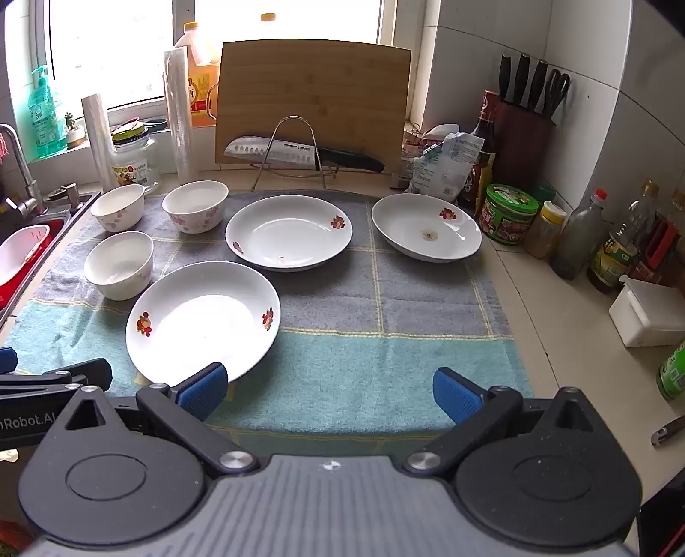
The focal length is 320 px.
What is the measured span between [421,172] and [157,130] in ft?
1.912

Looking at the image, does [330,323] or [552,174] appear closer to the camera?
[330,323]

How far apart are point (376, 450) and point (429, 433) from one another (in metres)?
0.055

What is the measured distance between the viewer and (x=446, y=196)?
1.843 ft

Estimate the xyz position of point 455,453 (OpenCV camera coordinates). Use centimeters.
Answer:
(2.6, 3.3, 5.8)

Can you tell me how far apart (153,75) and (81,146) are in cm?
26.7

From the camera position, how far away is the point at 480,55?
45.7 cm

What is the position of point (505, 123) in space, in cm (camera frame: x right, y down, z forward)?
(32.6, -32.5, 47.9)

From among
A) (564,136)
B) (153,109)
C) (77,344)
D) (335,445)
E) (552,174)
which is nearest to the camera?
(335,445)

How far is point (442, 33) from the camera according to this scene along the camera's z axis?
43.5 centimetres

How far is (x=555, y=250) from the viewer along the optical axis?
0.477 m

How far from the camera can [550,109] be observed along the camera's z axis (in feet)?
1.377

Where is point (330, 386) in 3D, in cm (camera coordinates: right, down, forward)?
(-0.2, 9.2, 31.9)

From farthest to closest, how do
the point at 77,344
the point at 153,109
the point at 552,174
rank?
the point at 153,109, the point at 552,174, the point at 77,344

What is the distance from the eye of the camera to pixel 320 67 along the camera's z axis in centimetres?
47.1

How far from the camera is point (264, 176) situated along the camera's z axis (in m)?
0.625

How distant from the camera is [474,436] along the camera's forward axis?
64mm

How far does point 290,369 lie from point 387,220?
309mm

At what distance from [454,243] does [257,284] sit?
312 mm

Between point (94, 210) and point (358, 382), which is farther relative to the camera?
point (94, 210)

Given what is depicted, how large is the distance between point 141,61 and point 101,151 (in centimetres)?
31.9

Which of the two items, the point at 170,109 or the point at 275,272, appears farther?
the point at 170,109

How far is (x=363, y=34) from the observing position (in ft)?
1.881
